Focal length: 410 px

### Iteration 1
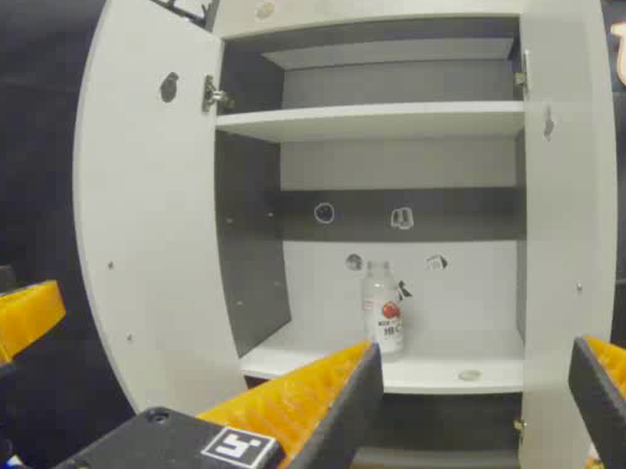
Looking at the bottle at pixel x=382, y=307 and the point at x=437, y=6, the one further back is the bottle at pixel x=382, y=307.

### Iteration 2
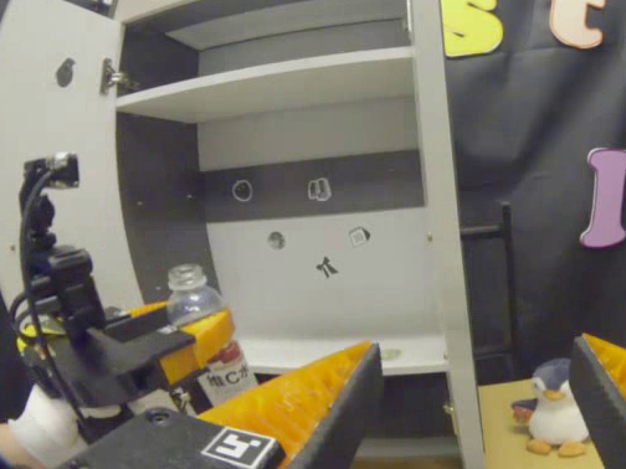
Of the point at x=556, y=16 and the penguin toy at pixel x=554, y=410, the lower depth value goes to the penguin toy at pixel x=554, y=410.
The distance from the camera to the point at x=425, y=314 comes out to 738 mm.
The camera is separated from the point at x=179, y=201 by 756 mm.
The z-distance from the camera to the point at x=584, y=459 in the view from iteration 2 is 545 mm.
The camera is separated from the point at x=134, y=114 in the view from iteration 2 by 594 mm.
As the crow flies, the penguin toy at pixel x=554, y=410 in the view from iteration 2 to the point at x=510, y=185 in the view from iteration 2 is 625 mm.
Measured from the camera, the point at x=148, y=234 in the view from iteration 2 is 653 mm away.
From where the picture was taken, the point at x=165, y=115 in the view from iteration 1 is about 460 mm away.
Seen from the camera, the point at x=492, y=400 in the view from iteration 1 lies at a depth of 685 mm.
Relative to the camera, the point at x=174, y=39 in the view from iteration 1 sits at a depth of 435 mm.
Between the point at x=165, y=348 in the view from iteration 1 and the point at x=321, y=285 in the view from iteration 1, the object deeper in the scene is the point at x=321, y=285 in the view from iteration 1.
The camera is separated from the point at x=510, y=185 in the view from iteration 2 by 891 mm.
